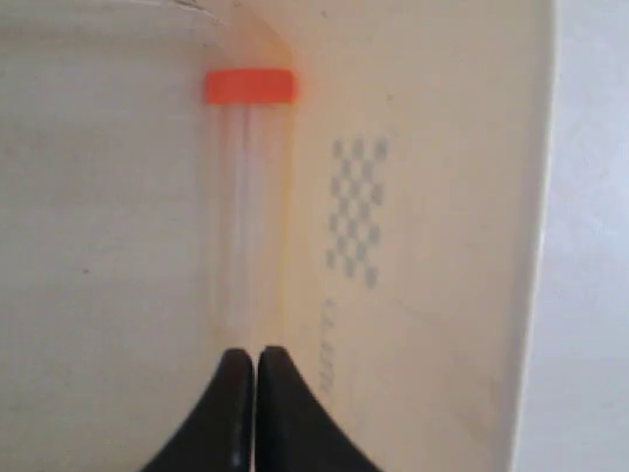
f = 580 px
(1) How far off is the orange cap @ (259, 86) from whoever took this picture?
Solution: 229 mm
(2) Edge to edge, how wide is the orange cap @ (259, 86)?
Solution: 13 mm
